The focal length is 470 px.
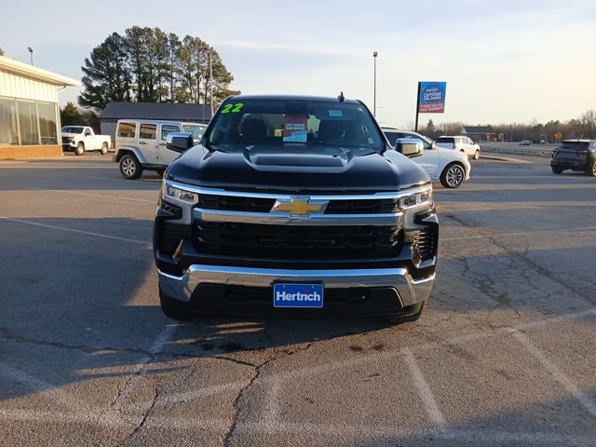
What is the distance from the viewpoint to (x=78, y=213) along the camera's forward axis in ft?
29.3

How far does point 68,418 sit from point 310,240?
1.75 meters

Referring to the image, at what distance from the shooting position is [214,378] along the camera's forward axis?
3088 mm

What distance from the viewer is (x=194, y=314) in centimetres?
361

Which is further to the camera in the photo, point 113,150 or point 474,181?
point 113,150

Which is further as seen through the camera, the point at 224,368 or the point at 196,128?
the point at 196,128

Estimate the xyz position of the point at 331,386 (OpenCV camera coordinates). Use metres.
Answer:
(0.22, 1.05, 3.01)

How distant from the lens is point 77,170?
19.0 meters

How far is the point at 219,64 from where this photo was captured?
73.6 metres

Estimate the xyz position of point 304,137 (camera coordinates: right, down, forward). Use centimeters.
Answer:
(6, -82, 446)

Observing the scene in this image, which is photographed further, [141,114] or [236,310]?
[141,114]

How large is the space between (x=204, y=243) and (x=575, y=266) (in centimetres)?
505

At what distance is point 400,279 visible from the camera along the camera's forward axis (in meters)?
3.16

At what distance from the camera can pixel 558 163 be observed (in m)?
21.8

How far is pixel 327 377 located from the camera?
3.12m

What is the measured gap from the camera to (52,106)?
28.3 m

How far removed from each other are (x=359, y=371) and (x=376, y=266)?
734 millimetres

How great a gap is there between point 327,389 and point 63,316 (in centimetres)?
247

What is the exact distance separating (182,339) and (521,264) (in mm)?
4509

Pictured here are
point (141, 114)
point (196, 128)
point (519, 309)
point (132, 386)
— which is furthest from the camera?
point (141, 114)

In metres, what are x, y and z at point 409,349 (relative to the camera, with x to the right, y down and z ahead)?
(0.84, 0.95, 3.55)

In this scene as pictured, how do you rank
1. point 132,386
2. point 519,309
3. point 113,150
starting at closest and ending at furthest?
point 132,386
point 519,309
point 113,150

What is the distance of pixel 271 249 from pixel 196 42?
78479 millimetres
